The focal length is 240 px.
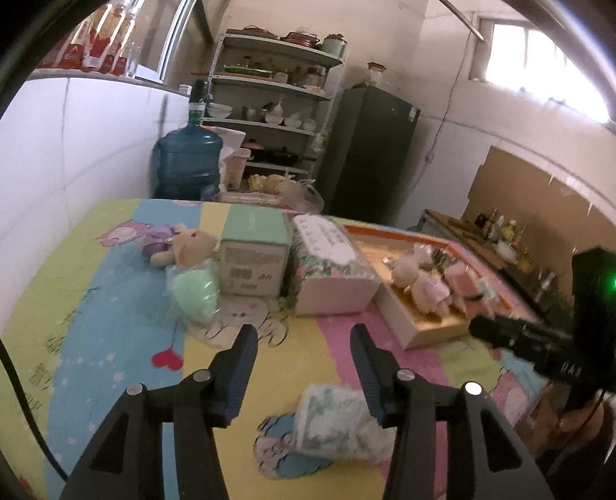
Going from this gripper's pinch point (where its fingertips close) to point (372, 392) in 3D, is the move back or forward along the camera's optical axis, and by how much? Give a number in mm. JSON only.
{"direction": "back", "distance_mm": 53}

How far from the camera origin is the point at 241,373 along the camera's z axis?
8.4 cm

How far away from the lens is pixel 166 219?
1.059ft

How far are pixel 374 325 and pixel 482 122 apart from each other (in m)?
1.955

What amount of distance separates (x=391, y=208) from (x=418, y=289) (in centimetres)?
214.5

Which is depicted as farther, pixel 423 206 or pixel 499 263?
pixel 423 206

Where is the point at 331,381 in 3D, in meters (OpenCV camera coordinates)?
(0.022, 0.094, 0.181)

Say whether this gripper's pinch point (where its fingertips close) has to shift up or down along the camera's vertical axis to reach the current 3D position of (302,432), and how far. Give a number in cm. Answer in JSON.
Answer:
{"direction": "down", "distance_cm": 6.6}

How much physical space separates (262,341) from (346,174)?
1.848m

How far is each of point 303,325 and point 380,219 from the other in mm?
2140

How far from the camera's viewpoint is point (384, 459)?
118 mm

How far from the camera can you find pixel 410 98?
5.864 ft

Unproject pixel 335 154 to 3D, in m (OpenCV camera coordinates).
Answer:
(0.260, -0.993, 1.869)

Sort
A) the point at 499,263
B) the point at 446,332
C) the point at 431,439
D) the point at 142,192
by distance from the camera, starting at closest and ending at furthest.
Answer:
1. the point at 431,439
2. the point at 446,332
3. the point at 142,192
4. the point at 499,263

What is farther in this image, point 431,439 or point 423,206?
point 423,206

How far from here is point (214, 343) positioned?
0.183 metres

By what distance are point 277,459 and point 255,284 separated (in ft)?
0.530

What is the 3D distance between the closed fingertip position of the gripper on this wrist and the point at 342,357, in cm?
9.4

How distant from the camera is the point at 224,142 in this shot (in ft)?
3.451

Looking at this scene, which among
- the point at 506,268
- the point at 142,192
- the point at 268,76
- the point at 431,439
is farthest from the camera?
the point at 268,76

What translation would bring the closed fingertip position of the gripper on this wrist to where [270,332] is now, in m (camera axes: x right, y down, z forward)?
(-0.032, 0.023, 0.080)

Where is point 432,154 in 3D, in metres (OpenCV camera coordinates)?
(1.109, -1.000, 1.679)

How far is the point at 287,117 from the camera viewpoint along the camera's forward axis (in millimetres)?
1756

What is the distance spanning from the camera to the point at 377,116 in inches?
59.69

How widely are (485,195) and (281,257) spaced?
1.716 metres

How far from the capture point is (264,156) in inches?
69.81
